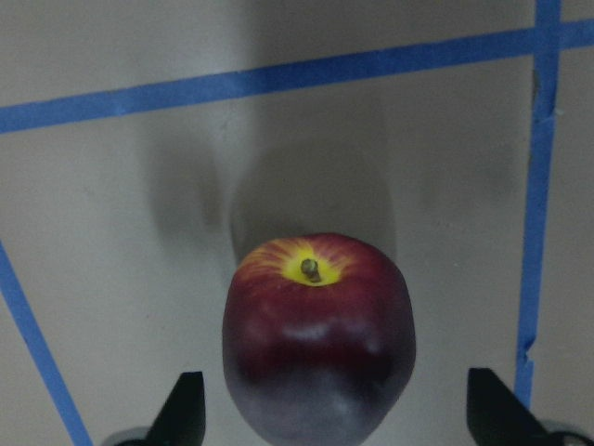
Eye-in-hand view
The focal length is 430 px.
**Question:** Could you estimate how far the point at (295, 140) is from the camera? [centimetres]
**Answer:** Looks like 17.6 cm.

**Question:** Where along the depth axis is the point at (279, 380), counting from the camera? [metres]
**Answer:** 0.142 m from the camera.

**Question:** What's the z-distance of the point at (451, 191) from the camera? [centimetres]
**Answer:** I'd say 18.9 cm.

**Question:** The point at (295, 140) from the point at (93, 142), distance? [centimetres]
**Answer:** Just about 8.1 cm.

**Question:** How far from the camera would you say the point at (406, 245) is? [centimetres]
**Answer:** Roughly 19.8 cm.

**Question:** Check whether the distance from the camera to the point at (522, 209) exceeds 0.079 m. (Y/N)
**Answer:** Y.

